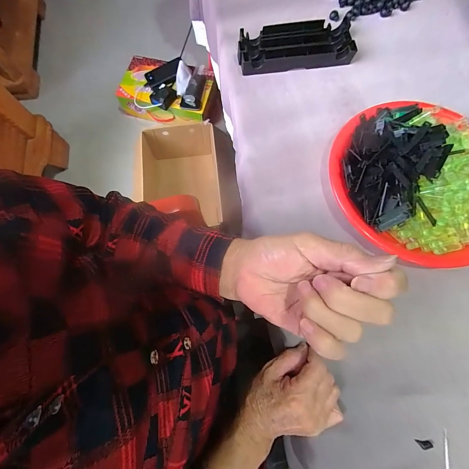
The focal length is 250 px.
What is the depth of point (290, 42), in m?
0.440
